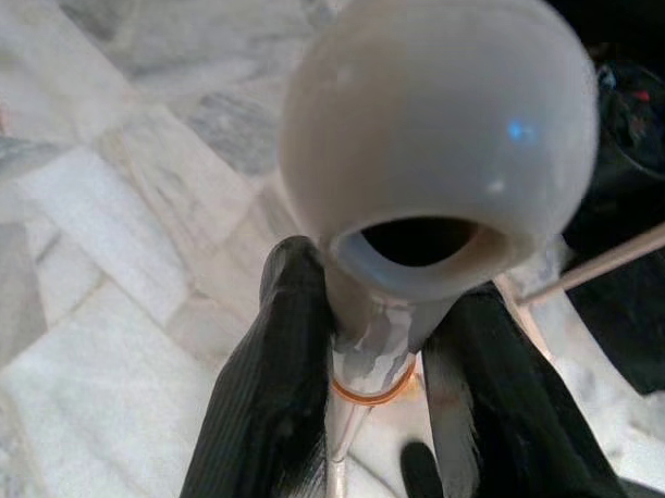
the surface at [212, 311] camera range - 78 centimetres.
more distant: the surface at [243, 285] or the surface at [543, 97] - The surface at [243, 285].
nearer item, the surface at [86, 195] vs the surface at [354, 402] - The surface at [354, 402].
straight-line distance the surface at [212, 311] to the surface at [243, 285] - 7 centimetres.
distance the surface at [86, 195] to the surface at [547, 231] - 88 centimetres.
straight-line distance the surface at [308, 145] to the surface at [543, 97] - 4 centimetres.
